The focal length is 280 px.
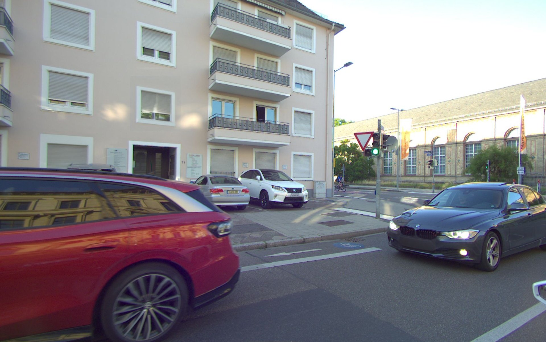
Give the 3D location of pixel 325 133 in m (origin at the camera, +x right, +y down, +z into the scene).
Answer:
(3.38, -2.58, 18.83)

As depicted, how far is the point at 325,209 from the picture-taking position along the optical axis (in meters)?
11.7

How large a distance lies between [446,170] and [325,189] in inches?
1292

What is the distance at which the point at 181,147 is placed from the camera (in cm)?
1416

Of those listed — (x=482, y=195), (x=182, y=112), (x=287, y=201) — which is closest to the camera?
(x=482, y=195)

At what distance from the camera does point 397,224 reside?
594 cm

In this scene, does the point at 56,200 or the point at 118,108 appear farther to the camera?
the point at 118,108

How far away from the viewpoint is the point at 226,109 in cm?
1802

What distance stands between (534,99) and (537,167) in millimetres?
7780

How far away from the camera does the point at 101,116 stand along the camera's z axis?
40.6ft

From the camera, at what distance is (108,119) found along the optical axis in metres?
12.5

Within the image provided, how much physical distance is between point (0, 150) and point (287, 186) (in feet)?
36.6

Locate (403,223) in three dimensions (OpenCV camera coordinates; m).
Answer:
(2.63, 0.99, 5.73)

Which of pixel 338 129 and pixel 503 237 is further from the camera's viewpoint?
pixel 338 129

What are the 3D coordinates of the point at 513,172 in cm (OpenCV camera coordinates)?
(2695, -3, 3171)

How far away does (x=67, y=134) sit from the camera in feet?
38.7

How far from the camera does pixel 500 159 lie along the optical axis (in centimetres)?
3273

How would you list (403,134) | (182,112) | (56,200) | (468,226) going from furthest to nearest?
(403,134) > (182,112) > (468,226) > (56,200)

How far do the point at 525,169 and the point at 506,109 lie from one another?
25.0 ft

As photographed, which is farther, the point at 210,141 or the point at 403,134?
the point at 403,134

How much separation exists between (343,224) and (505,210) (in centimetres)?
412

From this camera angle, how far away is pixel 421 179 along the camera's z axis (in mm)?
45918

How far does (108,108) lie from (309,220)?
33.3 feet
